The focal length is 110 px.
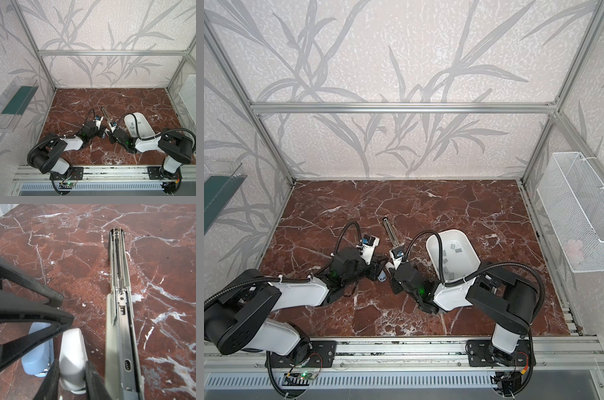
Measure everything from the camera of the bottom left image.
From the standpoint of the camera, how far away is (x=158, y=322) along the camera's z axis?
0.552ft

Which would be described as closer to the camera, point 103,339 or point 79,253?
point 103,339

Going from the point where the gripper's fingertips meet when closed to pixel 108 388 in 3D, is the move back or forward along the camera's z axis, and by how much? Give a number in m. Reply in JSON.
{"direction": "forward", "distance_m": 0.029}

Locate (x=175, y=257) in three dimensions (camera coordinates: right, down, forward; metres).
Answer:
(0.128, -0.072, 0.232)

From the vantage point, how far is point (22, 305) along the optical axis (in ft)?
0.189

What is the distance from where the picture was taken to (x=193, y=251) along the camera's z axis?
9.40 inches

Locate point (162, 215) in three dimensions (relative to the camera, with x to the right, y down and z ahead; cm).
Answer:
(14.3, -19.1, 30.6)

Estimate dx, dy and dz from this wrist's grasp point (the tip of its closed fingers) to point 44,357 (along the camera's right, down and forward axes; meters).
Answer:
(-0.029, 0.003, 0.012)

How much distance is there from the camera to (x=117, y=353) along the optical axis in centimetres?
12.2

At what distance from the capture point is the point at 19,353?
7.2 centimetres

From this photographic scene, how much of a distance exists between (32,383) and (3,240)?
0.371 m

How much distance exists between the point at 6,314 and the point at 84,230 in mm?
296

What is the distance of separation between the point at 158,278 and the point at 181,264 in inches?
1.89

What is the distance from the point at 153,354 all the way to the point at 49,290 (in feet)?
0.448

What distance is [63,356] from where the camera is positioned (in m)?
0.094

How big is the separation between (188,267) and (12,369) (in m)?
0.300

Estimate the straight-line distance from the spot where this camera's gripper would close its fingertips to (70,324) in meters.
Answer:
0.033

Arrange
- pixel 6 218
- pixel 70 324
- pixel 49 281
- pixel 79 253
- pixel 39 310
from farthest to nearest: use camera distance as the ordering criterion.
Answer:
pixel 6 218 > pixel 79 253 > pixel 49 281 > pixel 70 324 > pixel 39 310

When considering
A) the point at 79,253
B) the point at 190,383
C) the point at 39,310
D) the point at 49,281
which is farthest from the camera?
the point at 79,253

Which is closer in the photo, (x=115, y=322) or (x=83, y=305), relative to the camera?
(x=115, y=322)

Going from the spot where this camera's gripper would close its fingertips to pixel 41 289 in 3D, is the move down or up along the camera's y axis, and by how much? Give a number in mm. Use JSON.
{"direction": "up", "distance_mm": 63}

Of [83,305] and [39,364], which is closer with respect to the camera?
[39,364]

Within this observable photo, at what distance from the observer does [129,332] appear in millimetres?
131

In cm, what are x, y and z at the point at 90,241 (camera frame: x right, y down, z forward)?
(-1.9, -13.2, 26.1)

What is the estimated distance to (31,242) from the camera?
0.869 ft

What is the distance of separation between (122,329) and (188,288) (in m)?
0.129

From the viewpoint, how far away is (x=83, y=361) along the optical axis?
0.096m
